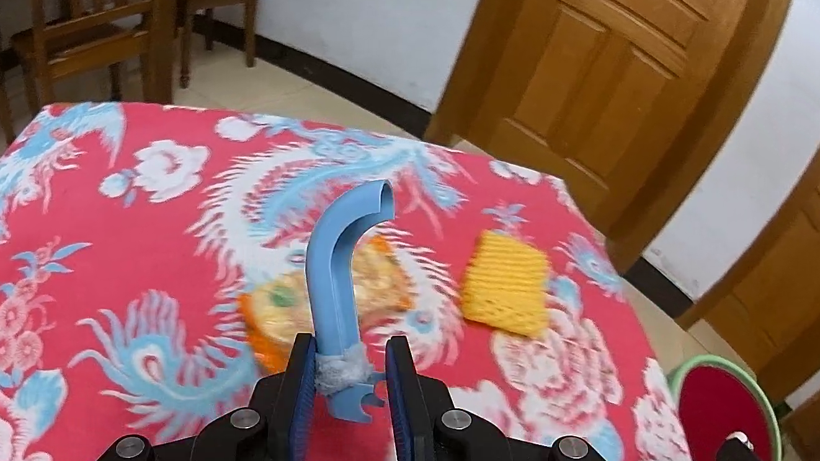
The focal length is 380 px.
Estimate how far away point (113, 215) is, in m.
0.215
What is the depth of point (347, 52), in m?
1.493
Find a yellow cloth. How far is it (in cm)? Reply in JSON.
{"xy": [503, 294], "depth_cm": 23.5}
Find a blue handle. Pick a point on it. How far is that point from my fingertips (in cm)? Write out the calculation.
Where the fingertips would meet: pixel (354, 346), depth: about 13.1 cm
Blue handle: pixel (361, 207), depth: about 11.3 cm
Forward = object depth - fingertip depth = 11.3 - 13.1 = -1.8 cm
Right of the fingertips: about 0.2 cm
Down from the fingertips: about -4.7 cm
Straight-line distance = sqrt(forward^2 + right^2 + down^2) = sqrt((-1.8)^2 + 0.2^2 + (-4.7)^2) = 5.0 cm
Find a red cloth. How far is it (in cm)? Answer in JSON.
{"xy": [72, 316], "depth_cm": 16.3}
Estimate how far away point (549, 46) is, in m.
1.186
